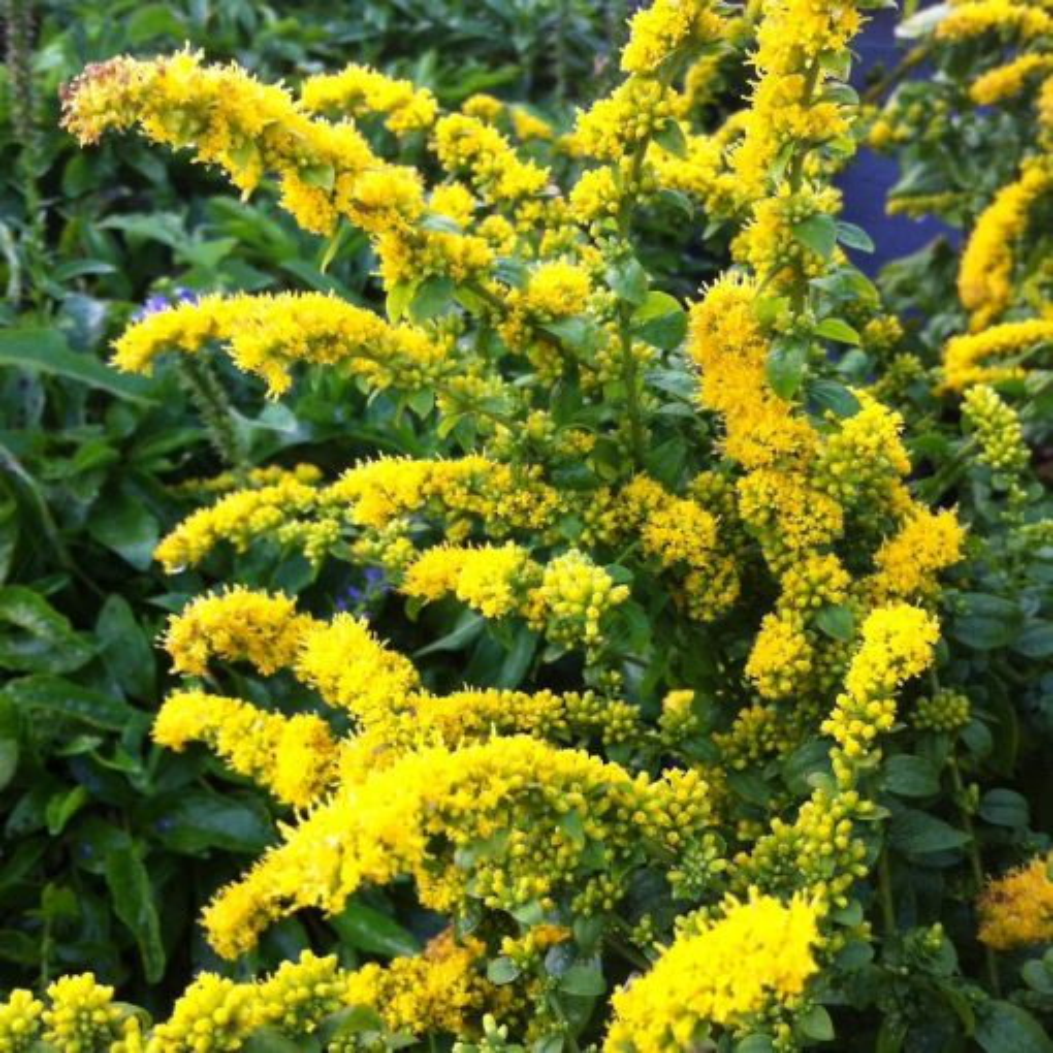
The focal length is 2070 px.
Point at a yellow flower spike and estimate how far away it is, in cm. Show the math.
Pixel: (465, 818)
Edges: (205, 913), (700, 785)
Apparent span = sqrt((700 - 205)^2 + (913 - 785)^2) = 511 px
Actual span ≈ 12.4 cm
Distance = focal length * actual span / apparent span = 2070 * 12.4 / 511 = 50.2 cm
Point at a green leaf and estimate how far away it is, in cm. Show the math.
Pixel: (137, 907)
Edges: (118, 849), (157, 979)
Apparent span = sqrt((157 - 118)^2 + (979 - 849)^2) = 136 px
Actual span ≈ 4.6 cm
Distance = focal length * actual span / apparent span = 2070 * 4.6 / 136 = 70.0 cm
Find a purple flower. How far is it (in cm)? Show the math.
Pixel: (164, 302)
Edges: (133, 314), (193, 292)
Apparent span = sqrt((193 - 133)^2 + (314 - 292)^2) = 64 px
Actual span ≈ 2.6 cm
Distance = focal length * actual span / apparent span = 2070 * 2.6 / 64 = 84.1 cm
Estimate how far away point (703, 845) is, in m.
0.537
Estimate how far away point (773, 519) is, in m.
0.577
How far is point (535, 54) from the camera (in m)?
1.215
